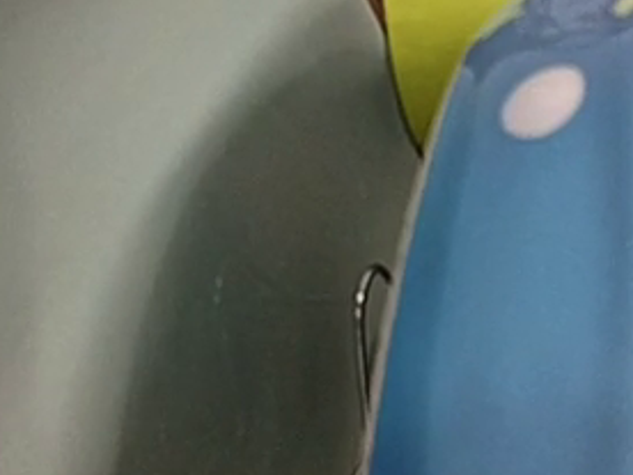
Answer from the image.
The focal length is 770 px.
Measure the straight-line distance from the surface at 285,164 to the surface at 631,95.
10.3cm
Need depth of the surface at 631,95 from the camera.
6.4cm
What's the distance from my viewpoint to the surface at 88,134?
11.4cm
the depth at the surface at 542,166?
6.5cm
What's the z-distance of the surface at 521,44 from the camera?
7.7cm
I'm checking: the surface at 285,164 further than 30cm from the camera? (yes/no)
no
